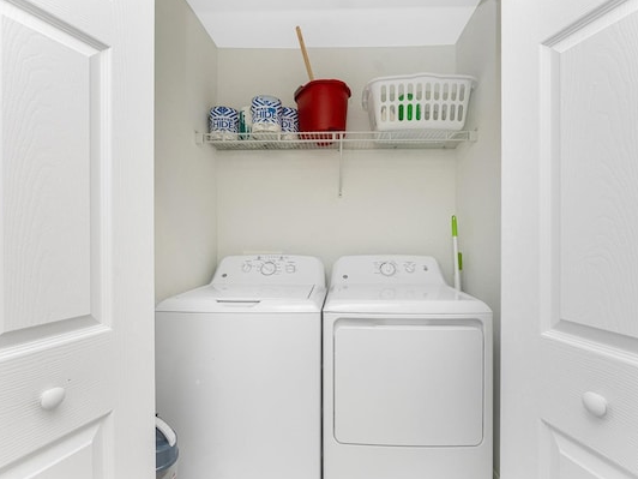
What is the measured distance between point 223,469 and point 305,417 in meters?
0.38

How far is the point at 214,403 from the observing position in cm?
140

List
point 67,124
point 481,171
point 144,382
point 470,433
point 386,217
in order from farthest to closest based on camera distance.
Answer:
1. point 386,217
2. point 481,171
3. point 470,433
4. point 144,382
5. point 67,124

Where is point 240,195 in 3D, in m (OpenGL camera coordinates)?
(-0.46, 0.26, -2.16)

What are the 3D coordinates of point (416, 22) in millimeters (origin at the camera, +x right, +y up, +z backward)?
(525, 1160, -1944)

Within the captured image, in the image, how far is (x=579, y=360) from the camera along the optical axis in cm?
59

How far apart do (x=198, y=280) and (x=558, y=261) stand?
5.45 feet

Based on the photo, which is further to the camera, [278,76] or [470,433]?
[278,76]

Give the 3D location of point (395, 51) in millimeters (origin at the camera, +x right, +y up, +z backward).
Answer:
(444, 1090, -2110)

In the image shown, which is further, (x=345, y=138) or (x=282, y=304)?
(x=345, y=138)

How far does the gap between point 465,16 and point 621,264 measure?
183 centimetres

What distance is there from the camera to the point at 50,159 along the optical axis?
2.05ft

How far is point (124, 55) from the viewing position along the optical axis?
2.50ft

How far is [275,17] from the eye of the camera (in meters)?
1.95

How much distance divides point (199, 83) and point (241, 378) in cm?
146

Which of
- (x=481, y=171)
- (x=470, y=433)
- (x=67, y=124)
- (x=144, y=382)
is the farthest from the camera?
(x=481, y=171)

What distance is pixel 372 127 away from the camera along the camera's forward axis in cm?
197

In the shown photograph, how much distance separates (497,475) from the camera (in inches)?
60.7

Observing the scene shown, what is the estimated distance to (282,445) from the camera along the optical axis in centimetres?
139

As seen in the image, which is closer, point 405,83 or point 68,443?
point 68,443

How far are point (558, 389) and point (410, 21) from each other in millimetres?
1938

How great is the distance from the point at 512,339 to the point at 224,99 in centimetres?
199

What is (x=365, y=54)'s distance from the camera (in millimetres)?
2125
